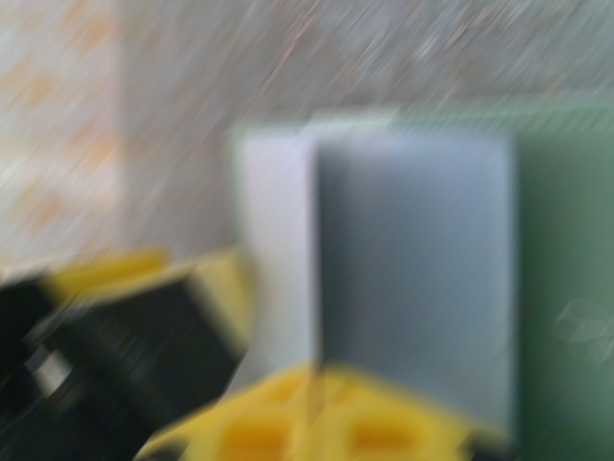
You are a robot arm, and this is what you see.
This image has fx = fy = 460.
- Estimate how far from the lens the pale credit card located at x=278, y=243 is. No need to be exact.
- 157 mm
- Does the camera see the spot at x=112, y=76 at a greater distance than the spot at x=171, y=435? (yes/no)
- Yes
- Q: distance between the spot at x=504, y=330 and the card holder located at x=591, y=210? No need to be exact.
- 26 mm
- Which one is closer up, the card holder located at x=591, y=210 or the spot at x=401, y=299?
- The card holder located at x=591, y=210
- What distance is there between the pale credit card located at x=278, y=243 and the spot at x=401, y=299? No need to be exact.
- 62 mm
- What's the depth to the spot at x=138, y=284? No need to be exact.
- 151 mm
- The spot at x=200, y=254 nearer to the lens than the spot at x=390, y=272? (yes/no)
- No
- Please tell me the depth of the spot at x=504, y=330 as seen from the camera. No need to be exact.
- 82 mm
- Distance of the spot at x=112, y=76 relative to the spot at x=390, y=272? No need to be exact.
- 549 mm
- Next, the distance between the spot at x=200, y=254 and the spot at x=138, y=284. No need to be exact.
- 129 mm
